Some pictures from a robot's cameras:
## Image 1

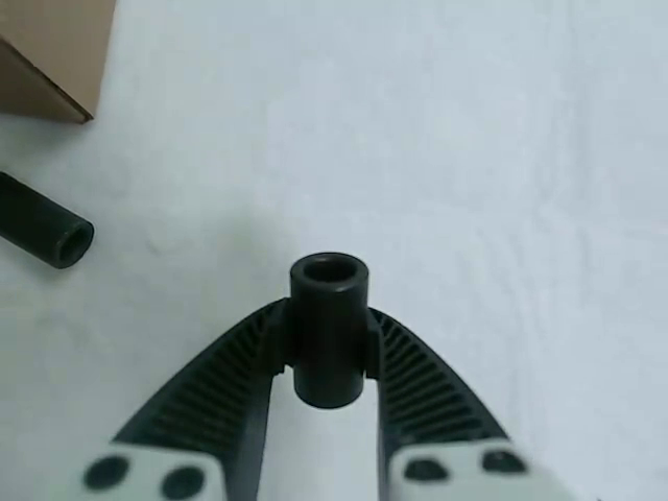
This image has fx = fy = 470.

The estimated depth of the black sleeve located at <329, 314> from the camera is 11.5 centimeters.
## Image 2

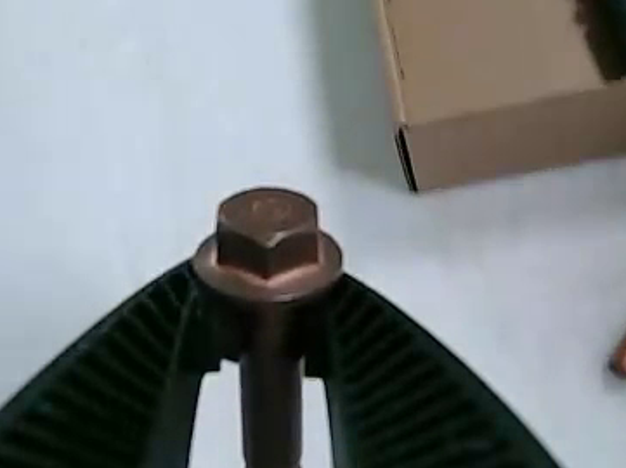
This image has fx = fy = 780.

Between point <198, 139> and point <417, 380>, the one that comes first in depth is point <417, 380>.
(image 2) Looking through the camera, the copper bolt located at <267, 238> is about 11.3 centimeters away.
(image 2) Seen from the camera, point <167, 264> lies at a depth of 32.9 centimeters.
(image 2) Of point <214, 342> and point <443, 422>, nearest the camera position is point <443, 422>.
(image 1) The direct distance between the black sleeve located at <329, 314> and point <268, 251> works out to 5.8 centimeters.
